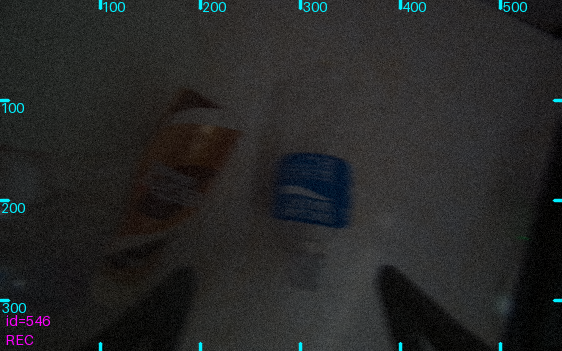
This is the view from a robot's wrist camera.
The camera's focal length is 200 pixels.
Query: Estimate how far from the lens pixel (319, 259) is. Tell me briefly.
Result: 141 millimeters.
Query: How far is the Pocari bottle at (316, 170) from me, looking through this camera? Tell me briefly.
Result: Roughly 136 millimeters.
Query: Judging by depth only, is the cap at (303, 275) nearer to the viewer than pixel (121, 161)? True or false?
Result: true
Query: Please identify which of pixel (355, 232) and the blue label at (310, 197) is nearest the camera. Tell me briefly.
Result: Looks like the blue label at (310, 197).
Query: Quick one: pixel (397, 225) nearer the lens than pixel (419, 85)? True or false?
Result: true
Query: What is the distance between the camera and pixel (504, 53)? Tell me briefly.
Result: Pixel (504, 53) sits about 246 millimeters away.
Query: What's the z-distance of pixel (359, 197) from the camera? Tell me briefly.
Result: Pixel (359, 197) sits about 197 millimeters away.
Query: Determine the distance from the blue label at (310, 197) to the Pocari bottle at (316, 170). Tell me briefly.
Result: Approximately 18 millimeters.
